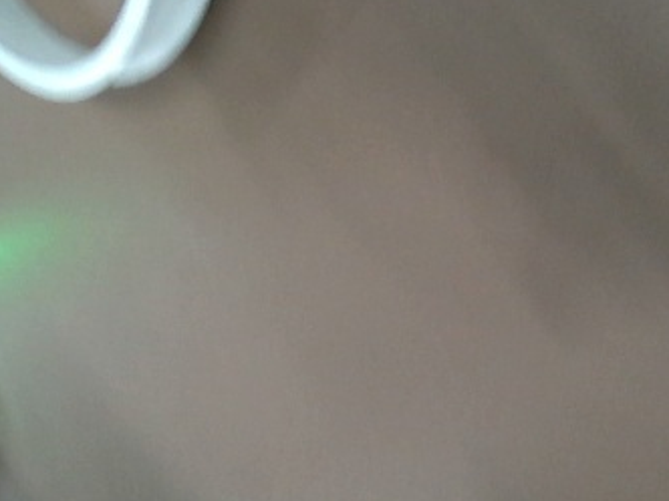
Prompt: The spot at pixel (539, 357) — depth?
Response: 21.3 centimetres

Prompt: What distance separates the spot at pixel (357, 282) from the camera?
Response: 24.6 centimetres

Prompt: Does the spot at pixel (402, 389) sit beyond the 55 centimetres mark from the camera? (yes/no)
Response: no

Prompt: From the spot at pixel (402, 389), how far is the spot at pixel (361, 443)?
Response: 3.7 centimetres

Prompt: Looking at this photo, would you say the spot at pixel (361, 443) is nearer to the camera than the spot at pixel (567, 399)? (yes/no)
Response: no

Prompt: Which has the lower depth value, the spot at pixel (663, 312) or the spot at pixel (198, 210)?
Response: the spot at pixel (663, 312)

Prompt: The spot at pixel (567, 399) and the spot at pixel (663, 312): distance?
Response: 4.1 centimetres

